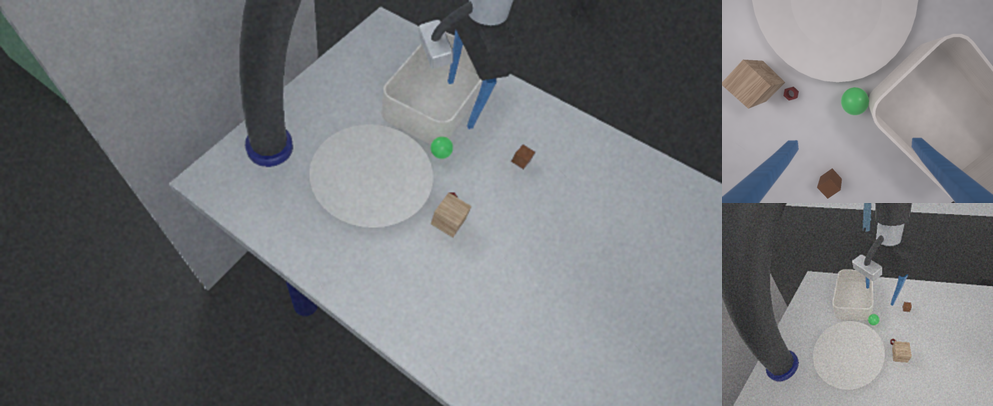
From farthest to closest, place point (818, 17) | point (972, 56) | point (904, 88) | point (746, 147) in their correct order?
1. point (746, 147)
2. point (904, 88)
3. point (818, 17)
4. point (972, 56)

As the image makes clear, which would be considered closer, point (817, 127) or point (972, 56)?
point (972, 56)

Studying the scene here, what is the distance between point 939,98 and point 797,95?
23.4cm

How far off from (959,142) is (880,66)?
19.7cm

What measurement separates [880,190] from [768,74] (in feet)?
0.925

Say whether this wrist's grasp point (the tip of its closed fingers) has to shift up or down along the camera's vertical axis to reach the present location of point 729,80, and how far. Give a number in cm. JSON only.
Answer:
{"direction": "up", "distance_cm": 6.3}

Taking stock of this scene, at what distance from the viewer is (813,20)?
0.236m

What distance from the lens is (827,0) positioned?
0.757 ft

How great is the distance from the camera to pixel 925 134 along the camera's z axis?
0.280 m

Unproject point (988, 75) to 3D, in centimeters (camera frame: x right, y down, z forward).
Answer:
(16.9, -3.3, 20.7)

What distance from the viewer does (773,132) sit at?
0.909ft

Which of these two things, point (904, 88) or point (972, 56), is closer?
point (972, 56)

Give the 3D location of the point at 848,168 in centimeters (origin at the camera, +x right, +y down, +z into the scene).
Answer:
(-1.6, 12.4, 29.5)

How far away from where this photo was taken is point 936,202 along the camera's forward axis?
1.032 ft

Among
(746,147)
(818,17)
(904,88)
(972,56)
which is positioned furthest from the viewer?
(746,147)

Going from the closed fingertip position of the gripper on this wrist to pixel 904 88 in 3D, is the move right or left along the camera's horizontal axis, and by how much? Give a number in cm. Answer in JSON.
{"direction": "right", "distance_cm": 7.8}

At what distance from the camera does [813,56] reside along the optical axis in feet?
0.791

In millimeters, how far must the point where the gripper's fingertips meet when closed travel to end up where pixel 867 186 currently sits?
214

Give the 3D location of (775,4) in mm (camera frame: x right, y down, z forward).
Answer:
(-115, -137, 225)

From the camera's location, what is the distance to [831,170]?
29.0 cm

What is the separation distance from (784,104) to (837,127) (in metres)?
0.096

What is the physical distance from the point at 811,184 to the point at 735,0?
0.322 m

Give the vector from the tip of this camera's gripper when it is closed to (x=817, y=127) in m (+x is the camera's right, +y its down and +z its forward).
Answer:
(-0.067, 0.010, 0.144)

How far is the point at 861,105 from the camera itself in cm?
22.7

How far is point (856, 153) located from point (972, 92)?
220 mm

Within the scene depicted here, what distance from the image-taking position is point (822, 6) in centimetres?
23.2

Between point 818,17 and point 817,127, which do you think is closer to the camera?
point 818,17
